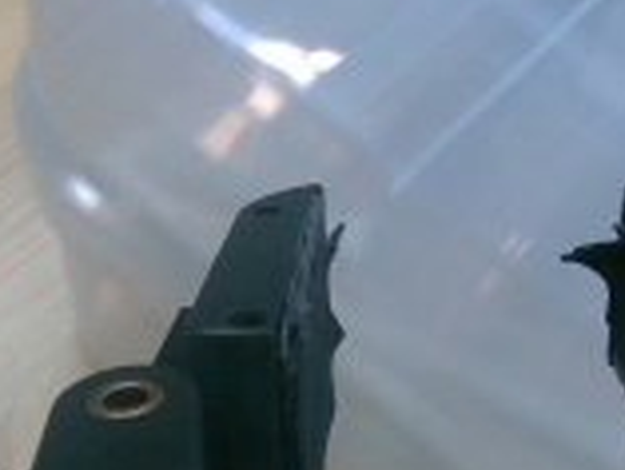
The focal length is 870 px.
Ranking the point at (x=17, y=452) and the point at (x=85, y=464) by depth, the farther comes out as the point at (x=17, y=452).
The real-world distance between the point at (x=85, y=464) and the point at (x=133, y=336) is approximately 0.18 m.
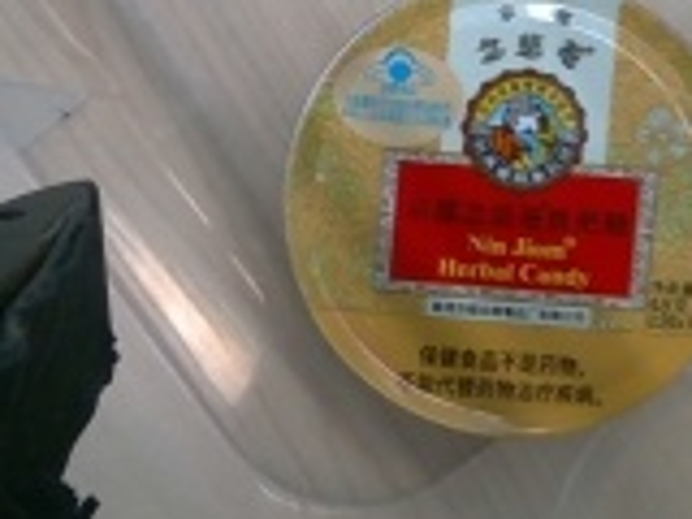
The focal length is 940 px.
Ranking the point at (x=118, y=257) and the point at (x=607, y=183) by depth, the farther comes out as the point at (x=118, y=257).
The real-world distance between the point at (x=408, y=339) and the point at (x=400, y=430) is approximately 0.03 m.
